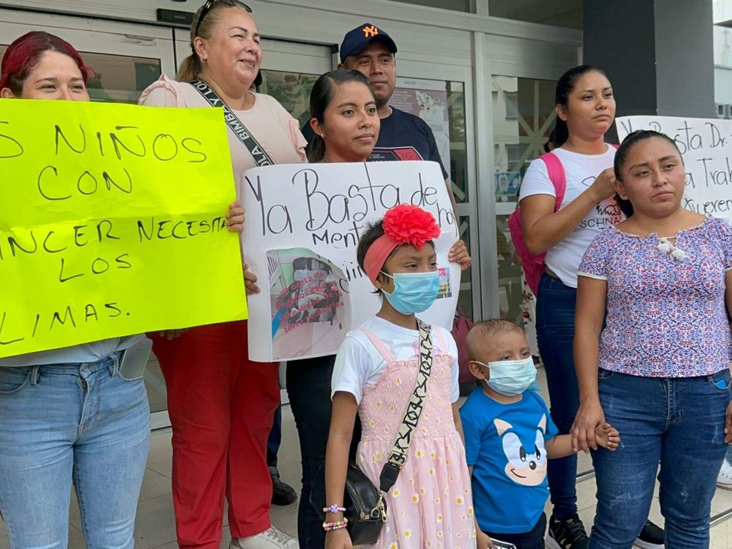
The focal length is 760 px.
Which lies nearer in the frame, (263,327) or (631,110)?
(263,327)

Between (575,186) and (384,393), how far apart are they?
1161 millimetres

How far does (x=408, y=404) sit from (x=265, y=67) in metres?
3.35

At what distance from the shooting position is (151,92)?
2.38 m

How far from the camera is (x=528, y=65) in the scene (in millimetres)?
6223

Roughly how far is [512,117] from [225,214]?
178 inches

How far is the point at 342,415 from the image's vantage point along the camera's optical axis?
6.55 ft

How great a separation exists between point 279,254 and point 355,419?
0.56 m

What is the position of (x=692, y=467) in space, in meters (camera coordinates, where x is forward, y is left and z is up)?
(2.29, -0.98, -0.58)

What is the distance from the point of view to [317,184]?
2.34 meters

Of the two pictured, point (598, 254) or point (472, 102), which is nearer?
point (598, 254)

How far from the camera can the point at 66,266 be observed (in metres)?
1.82

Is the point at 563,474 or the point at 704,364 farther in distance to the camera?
the point at 563,474

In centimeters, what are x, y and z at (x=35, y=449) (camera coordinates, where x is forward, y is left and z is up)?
(171, 74, -39)

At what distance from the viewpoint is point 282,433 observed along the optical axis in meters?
4.70

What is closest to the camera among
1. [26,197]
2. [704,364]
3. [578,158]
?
[26,197]

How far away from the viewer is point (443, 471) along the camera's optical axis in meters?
2.05

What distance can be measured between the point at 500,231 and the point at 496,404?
3934 millimetres

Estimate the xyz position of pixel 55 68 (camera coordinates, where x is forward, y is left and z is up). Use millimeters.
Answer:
(1888, 765, 507)

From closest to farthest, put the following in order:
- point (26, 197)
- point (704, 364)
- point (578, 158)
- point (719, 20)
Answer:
point (26, 197), point (704, 364), point (578, 158), point (719, 20)

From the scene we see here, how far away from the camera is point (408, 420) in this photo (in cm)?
202

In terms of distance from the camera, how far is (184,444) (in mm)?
2501

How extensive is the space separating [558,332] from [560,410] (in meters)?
0.32
